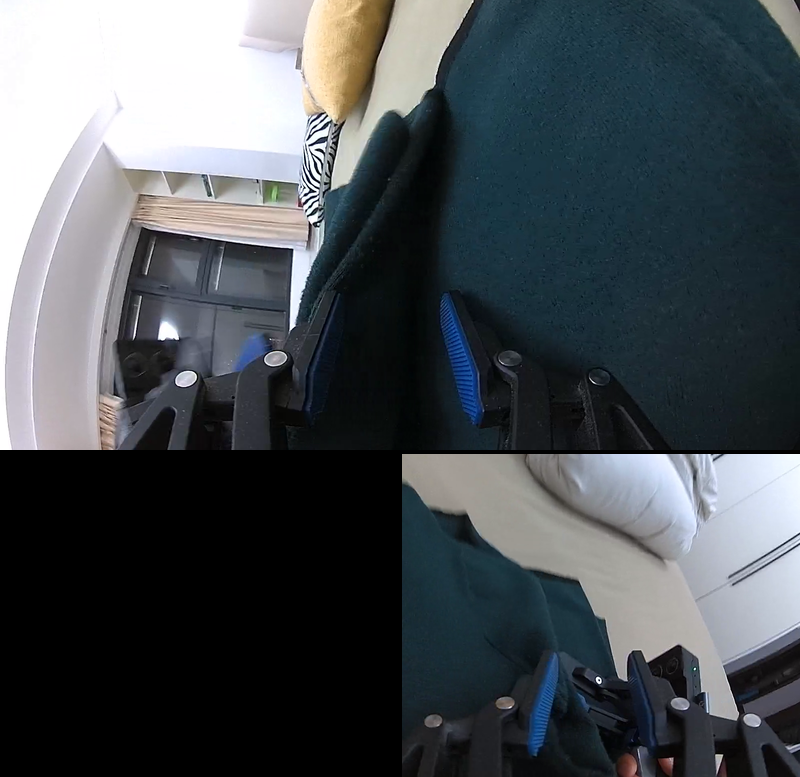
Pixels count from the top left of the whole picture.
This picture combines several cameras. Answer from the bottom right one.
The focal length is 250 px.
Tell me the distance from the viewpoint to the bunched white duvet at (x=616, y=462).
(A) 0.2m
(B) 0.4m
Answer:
B
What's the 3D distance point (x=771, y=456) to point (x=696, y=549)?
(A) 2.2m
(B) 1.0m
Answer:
B
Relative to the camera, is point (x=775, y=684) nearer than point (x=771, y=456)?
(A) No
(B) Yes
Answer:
A
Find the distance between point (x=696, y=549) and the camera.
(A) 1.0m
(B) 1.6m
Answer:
B
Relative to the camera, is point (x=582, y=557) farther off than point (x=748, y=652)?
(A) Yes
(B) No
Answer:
B
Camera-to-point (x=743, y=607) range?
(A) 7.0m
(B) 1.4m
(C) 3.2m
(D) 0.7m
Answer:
B
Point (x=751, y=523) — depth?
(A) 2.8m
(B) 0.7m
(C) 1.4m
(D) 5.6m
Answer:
C
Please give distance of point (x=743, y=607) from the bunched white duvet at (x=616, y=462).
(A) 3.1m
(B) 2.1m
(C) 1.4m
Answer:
C
